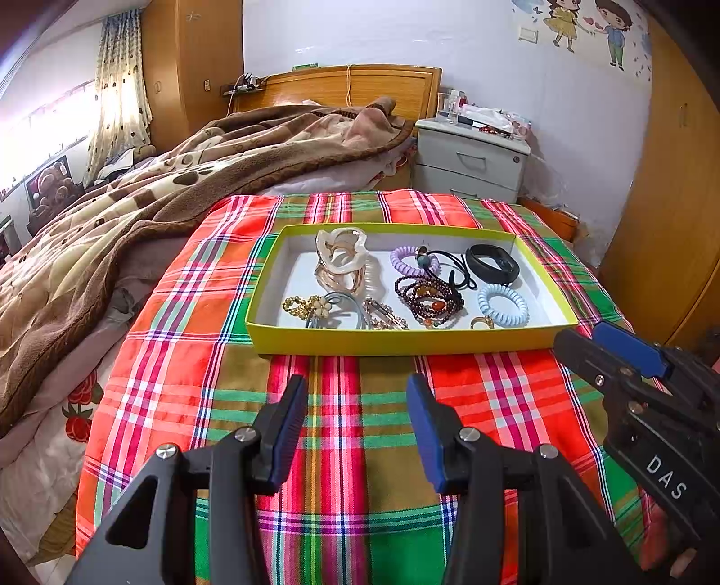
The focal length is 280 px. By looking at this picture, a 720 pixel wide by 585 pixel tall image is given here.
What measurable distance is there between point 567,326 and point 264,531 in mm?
271

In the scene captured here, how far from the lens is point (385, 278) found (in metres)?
0.271

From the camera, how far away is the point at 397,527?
0.121 meters

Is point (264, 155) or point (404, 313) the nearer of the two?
point (404, 313)

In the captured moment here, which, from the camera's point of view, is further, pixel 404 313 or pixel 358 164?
pixel 358 164

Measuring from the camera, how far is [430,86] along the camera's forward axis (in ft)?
3.053

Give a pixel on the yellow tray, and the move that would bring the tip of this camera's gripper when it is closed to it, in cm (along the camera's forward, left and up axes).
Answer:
[405, 344], offset (6.5, -3.6, 0.9)

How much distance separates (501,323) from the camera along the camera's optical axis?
8.93 inches

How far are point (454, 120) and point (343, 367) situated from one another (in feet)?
3.190

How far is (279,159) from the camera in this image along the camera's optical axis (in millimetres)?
572

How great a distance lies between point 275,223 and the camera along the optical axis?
361 mm

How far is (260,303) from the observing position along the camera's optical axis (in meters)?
0.218

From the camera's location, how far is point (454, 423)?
8.2 centimetres

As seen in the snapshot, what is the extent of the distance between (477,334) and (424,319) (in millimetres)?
54

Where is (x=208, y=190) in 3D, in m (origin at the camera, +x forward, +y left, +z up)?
(0.462, 0.296, 0.240)

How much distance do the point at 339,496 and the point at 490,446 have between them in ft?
0.358

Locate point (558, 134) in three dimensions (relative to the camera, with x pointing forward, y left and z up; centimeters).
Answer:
(82.6, -93.7, 81.3)

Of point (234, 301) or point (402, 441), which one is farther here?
point (234, 301)
